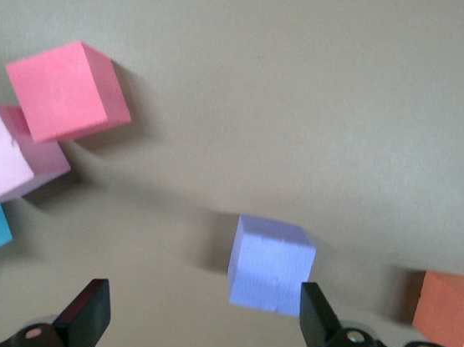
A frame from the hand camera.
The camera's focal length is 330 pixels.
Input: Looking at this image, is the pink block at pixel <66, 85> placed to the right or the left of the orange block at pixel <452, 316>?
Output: left
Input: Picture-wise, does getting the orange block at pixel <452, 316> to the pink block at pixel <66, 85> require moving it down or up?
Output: up
